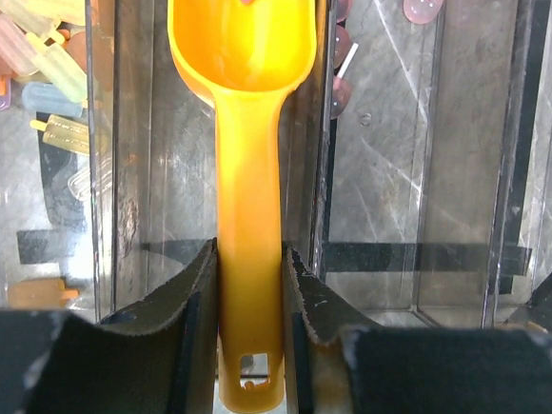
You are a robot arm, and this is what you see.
Query: Which is farther from the spot the photo was taken from, point (506,80) or point (219,187)? Format: JSON
Result: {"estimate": "point (506,80)"}
Query: Depth order question: does point (358,105) come after point (100,125) going away from the camera? Format: JSON
Result: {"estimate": true}
Query: From where this photo was taken, how far away is point (551,325) in centimeters? No need to be exact. Format: JSON
Result: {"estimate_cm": 24}
Query: Tell me if point (243,349) is beyond 20 centimeters from the camera. Format: JSON
Result: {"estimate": false}
Query: Is point (117,303) less than 19 centimeters away from where the picture was taken? Format: JSON
Result: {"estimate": true}
